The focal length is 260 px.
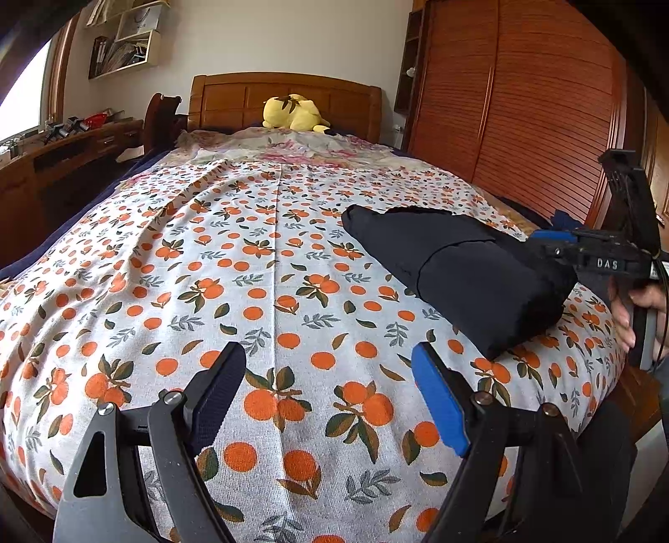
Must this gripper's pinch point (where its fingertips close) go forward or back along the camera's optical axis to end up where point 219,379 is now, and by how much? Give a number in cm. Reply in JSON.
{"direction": "back", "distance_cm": 4.6}

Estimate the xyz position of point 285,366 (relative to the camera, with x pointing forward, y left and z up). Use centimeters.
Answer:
(19.7, 3.4, -6.9)

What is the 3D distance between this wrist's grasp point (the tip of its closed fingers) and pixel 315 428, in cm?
7.0

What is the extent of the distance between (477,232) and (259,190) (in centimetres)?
48.8

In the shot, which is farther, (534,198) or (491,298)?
(534,198)

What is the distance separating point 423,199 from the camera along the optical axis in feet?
2.291

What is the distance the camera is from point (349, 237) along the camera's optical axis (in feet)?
1.404

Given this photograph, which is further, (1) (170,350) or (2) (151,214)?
(2) (151,214)

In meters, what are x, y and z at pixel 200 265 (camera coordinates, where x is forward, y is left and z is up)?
(0.307, 0.166, 0.020)

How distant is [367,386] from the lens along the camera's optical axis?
0.188 metres

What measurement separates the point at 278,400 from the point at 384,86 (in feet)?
7.660

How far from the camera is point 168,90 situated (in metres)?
1.314

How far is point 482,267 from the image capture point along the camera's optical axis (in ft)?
0.738

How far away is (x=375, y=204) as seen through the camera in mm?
600

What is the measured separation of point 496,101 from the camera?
781 millimetres

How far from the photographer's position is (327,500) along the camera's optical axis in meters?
0.112

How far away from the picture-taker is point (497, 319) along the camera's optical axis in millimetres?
201

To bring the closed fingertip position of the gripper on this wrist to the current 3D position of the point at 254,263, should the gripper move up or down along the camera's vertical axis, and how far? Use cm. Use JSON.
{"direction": "up", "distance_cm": 5.7}

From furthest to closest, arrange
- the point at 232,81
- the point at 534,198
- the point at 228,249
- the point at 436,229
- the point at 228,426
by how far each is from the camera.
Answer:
the point at 232,81
the point at 534,198
the point at 228,249
the point at 436,229
the point at 228,426

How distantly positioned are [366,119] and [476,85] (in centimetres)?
107.4

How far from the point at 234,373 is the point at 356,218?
331 millimetres

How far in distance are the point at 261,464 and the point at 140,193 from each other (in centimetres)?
70.1

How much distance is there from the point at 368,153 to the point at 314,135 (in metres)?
0.376

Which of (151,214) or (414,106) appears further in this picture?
(414,106)

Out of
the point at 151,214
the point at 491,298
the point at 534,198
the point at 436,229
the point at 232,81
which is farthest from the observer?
the point at 232,81

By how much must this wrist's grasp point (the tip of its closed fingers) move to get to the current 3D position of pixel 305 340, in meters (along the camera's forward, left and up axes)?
(0.094, 0.020, -0.018)

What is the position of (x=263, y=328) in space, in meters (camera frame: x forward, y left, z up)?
(0.230, 0.059, -0.044)
